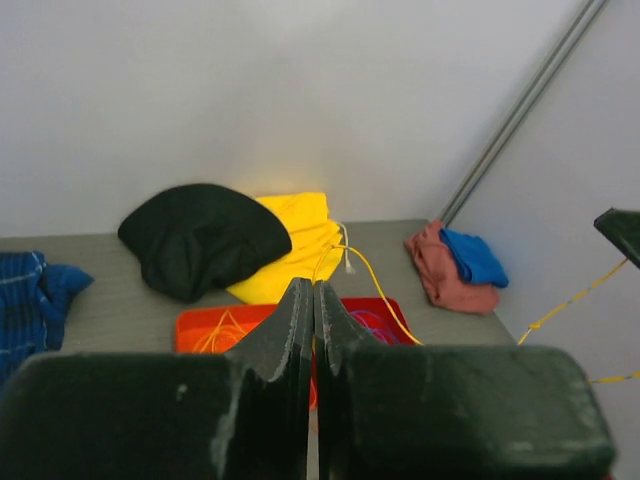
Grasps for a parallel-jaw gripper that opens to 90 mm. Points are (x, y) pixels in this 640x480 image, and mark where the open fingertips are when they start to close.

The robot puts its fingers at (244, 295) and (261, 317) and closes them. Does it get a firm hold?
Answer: No

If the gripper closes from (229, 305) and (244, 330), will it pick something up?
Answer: Yes

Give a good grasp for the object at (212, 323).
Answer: [[208, 306], [221, 333]]

